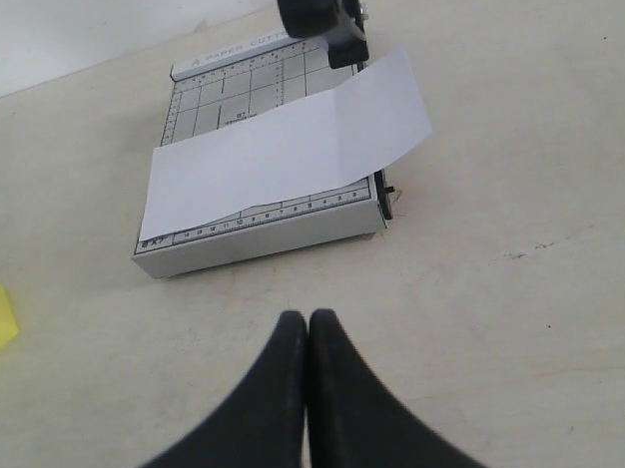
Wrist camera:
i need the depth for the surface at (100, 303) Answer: I'd estimate 384 mm.
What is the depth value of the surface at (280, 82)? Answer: It's roughly 410 mm from the lens.
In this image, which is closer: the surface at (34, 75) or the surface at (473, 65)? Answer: The surface at (473, 65), it seems.
